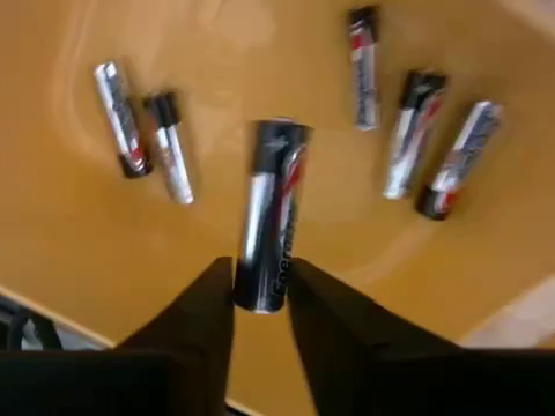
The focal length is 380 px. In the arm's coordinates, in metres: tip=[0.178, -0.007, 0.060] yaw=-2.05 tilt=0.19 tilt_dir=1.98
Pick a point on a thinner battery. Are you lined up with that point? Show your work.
Thinner battery: pixel (422, 98)
Where the gripper would land: (261, 277)
Error right in the image ≈ 0.057 m
Error up in the image ≈ 0.038 m
Image right, in the arm's axes = (cos(yaw), sin(yaw)) = (cos(-2.05), sin(-2.05)) = (-0.461, -0.887)
Image up, in the arm's axes = (-sin(yaw), cos(yaw)) = (0.887, -0.461)
Move = error right * image right + error up * image up = 0.057 * (-0.461, -0.887) + 0.038 * (0.887, -0.461) = (0.007, -0.068) m
Goal = tip + move = (0.178, -0.007) + (0.007, -0.068) = (0.185, -0.075) m
Length of the move = sqrt(0.007^2 + (-0.068)^2) = 0.068 m
Lined up (within 0.02 m)? 0.068 >= 0.02, so no
